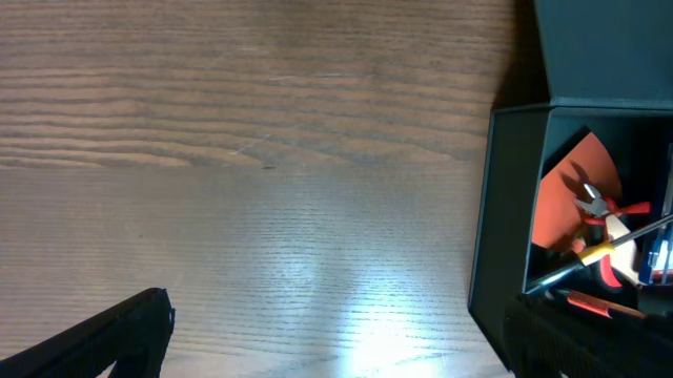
Operator: How far into the scene is the surface at (140, 173), counting from the camera?
1: 0.144 m 2: 0.581 m 3: 0.289 m
Robot: 3
Operator: From this vantage point, how far off is the surface at (454, 21)?
1: 0.408 m 2: 0.267 m
Robot: 2
Operator: Please tell me the depth of the surface at (519, 42) as seen from the camera.
1: 0.270 m 2: 0.133 m 3: 0.548 m
Robot: 1
Operator: How far does the surface at (131, 37) sit from the surface at (319, 328)?
1: 0.971 m 2: 0.293 m 3: 0.533 m 4: 1.766 m
Robot: 2
Operator: What distance separates the surface at (629, 165) from the camera?
1: 0.163 m 2: 0.843 m 3: 0.488 m 4: 0.282 m
Robot: 4
Operator: How far do you reckon the surface at (629, 165) is from the surface at (340, 79)?
1: 0.251 m 2: 0.514 m
Robot: 1
Operator: For this image, determine the depth of the surface at (131, 37).
1: 0.270 m 2: 0.563 m
Robot: 1
Operator: Checking: how far is the surface at (340, 79) from my camera right now?
1: 0.132 m 2: 1.195 m 3: 0.574 m 4: 0.275 m
Robot: 4
